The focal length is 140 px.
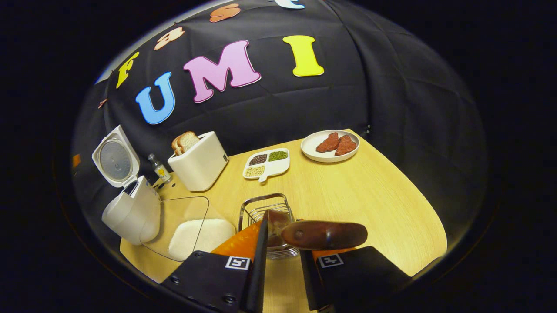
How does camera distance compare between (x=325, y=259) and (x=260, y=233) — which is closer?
(x=325, y=259)

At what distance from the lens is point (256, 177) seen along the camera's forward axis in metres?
0.397

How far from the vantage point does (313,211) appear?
0.253 metres

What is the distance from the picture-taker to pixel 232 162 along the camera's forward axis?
550 mm

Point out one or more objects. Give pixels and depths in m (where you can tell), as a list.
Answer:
- glass container [173,206]
- white toaster [198,163]: 0.388 m
- cooker [130,213]
- wooden spoon [323,234]
- wire chopstick holder [263,207]
- small bottle [160,169]: 0.509 m

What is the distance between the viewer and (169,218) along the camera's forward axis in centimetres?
26.4

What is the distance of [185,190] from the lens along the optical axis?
0.462 m

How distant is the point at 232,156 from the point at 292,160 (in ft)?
0.975

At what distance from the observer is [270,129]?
2.195 ft

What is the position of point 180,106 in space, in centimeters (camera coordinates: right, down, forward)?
(-50.9, -31.4, 54.6)

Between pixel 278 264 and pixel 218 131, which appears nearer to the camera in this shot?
pixel 278 264

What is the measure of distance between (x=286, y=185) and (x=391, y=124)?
2.284ft

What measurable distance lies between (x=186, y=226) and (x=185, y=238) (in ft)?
0.150

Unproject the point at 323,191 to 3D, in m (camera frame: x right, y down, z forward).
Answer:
(0.099, 0.081, 0.290)

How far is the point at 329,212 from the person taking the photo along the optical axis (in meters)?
0.237

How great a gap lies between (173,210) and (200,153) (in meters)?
0.223

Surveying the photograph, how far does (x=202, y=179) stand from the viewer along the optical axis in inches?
15.88

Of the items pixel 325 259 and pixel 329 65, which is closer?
pixel 325 259
